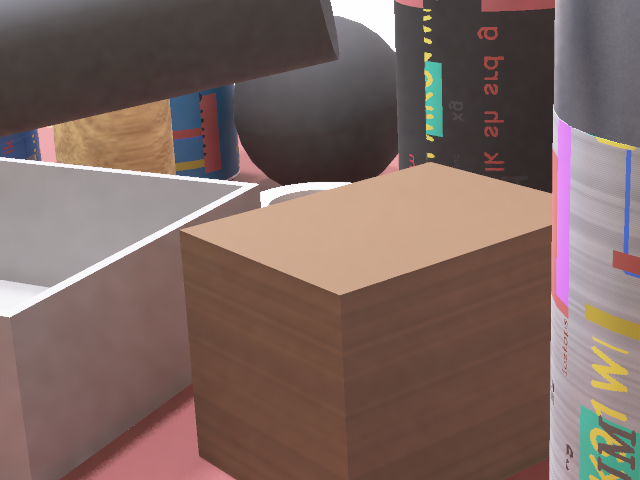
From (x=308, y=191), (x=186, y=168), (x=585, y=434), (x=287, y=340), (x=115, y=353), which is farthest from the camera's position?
(x=186, y=168)

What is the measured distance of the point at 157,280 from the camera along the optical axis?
31.4 centimetres

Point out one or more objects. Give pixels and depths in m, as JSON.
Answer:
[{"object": "block", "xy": [375, 331], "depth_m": 0.244}]

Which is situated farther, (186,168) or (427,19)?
(186,168)

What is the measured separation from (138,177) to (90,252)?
0.03 metres

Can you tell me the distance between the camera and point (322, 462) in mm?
254

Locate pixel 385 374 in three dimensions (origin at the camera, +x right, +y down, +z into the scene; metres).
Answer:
(0.013, 0.026, 0.248)

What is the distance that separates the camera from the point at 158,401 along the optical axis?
32.0 centimetres

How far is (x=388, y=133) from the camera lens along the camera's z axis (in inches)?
18.14

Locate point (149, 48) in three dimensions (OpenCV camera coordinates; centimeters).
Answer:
(-2.4, -2.7, 18.1)

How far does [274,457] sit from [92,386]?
5.1 cm

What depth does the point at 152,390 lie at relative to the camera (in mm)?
317

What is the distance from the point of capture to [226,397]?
27.9 centimetres

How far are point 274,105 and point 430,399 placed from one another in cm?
21.3

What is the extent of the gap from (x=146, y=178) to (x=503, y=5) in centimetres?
11.1

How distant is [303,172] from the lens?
46.1 cm

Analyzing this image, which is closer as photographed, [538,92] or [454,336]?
[454,336]

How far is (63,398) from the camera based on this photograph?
11.26 inches
